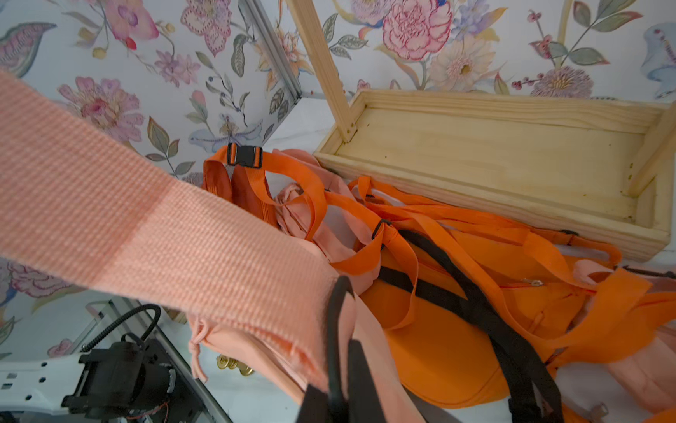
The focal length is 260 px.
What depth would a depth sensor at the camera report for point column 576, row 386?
The estimated depth of point column 576, row 386 from the camera is 11.9 inches.
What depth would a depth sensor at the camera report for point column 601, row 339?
The estimated depth of point column 601, row 339 from the camera is 9.7 inches.
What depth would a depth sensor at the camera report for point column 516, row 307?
The estimated depth of point column 516, row 307 from the camera is 12.0 inches.
